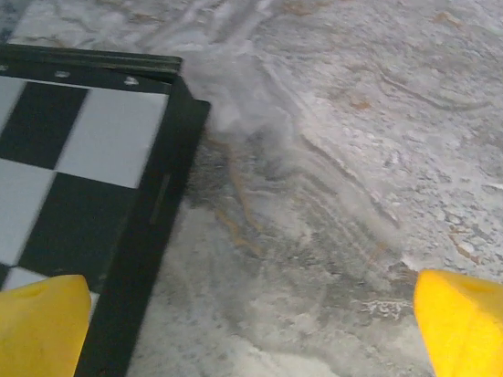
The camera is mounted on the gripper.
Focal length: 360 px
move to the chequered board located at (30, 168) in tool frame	Left 94 millimeters, up 2 millimeters, forward 66 millimeters.
